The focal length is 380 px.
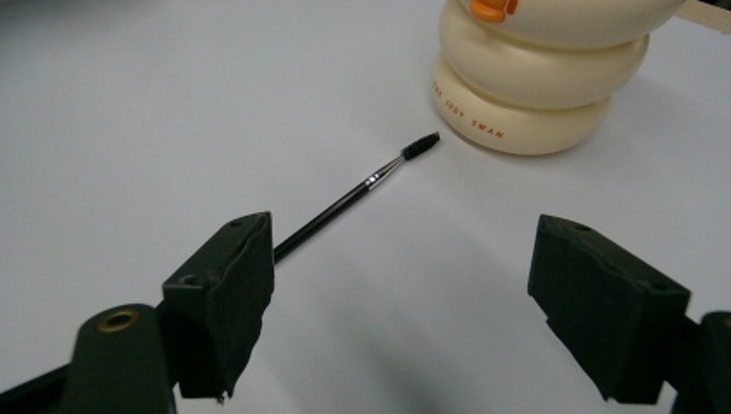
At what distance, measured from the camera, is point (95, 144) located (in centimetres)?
22.5

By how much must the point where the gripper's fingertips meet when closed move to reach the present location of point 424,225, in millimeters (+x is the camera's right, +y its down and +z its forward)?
(21, 0, 74)

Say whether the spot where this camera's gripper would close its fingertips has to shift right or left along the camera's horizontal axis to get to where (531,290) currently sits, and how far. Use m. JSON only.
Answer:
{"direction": "right", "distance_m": 0.035}

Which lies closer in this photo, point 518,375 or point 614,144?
point 518,375

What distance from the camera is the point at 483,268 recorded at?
0.566 feet

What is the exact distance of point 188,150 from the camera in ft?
0.72

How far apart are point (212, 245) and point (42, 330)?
0.469 feet

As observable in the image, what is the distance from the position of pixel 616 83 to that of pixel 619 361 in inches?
5.85

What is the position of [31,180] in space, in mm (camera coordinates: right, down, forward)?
(-188, -16, 210)

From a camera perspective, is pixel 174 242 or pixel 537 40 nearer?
pixel 537 40

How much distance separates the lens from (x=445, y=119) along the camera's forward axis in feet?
0.71

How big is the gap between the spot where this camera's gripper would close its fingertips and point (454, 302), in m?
0.07

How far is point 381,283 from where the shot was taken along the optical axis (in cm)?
17.0

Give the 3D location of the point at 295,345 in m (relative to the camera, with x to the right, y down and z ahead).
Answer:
(-0.028, 0.057, 0.155)

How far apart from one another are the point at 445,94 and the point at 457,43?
30 mm

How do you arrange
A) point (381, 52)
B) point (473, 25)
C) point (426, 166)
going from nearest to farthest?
point (473, 25) → point (426, 166) → point (381, 52)

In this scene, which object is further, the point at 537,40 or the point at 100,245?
the point at 100,245

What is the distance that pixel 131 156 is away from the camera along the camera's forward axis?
21.9cm

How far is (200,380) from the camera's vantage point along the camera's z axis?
69mm

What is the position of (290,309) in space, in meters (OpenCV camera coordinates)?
(-0.032, 0.044, 0.164)

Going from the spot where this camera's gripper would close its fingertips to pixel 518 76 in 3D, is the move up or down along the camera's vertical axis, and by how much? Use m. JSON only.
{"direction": "up", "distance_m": 0.067}

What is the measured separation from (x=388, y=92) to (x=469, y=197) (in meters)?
0.10

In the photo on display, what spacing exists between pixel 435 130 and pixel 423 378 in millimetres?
139

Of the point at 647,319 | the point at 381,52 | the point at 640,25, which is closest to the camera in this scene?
the point at 647,319

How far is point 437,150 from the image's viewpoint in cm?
21.5

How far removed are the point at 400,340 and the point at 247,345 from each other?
89 mm

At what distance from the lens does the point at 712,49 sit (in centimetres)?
26.8
